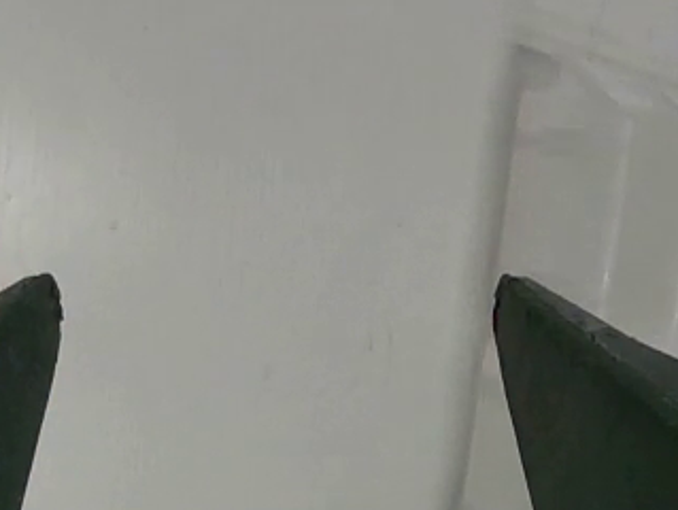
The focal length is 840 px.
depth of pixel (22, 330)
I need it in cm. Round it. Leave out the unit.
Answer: 13
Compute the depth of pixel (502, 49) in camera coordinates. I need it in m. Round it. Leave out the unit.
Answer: 0.52
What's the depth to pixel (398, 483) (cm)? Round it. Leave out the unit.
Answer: 51
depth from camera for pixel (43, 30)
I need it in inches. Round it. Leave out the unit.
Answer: 12
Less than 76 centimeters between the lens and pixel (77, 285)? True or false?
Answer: True.
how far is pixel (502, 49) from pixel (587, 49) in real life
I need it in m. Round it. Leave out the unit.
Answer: 0.11
